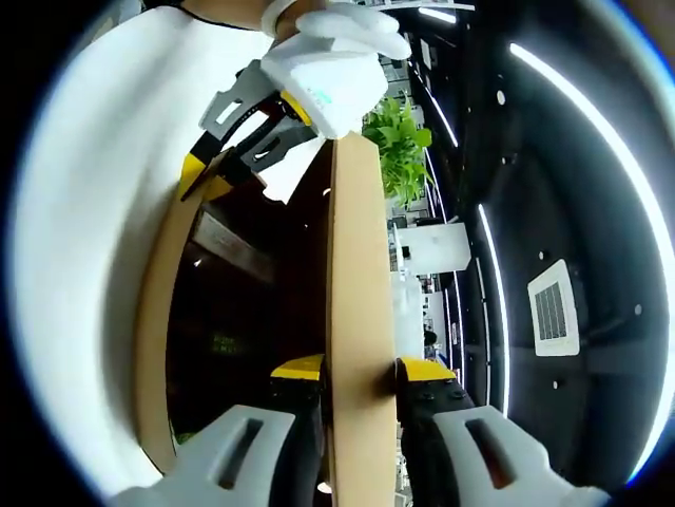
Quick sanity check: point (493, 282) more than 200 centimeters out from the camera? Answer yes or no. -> Yes
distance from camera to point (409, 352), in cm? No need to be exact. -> 105 centimeters
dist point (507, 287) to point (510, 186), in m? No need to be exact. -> 1.72 meters
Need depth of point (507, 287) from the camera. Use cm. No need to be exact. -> 317 centimeters
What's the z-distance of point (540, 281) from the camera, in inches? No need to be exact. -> 85 inches
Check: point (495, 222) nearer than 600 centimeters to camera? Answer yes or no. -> Yes
